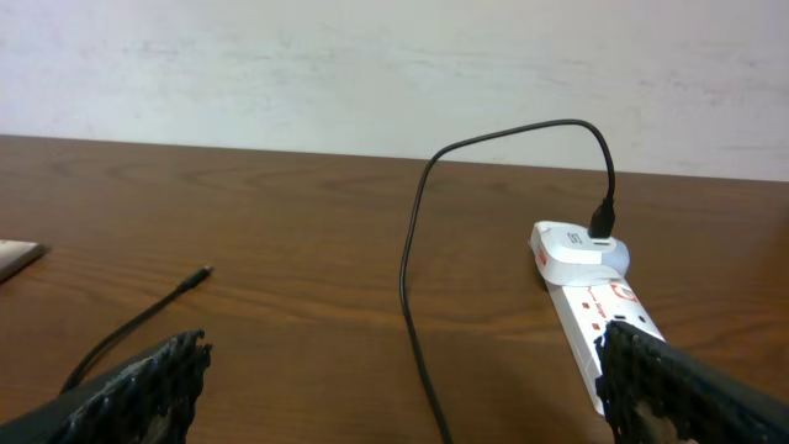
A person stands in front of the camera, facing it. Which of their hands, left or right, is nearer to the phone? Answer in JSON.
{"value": "right"}
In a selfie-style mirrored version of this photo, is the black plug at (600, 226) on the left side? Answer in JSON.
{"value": "yes"}
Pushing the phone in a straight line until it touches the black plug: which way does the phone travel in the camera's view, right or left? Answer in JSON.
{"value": "right"}
